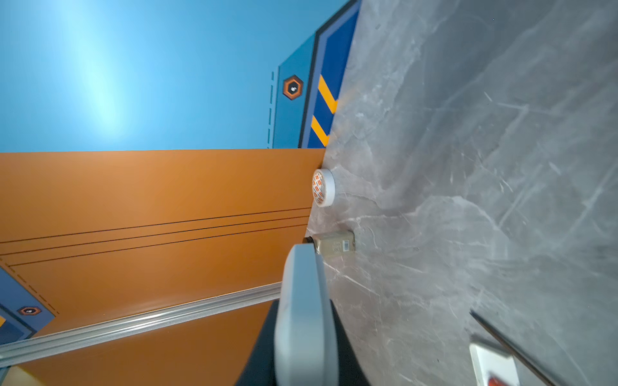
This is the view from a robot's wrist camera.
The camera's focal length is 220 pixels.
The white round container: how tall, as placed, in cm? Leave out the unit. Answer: 2.4
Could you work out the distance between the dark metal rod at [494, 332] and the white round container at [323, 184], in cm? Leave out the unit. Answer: 42.7
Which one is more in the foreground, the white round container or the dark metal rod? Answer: dark metal rod
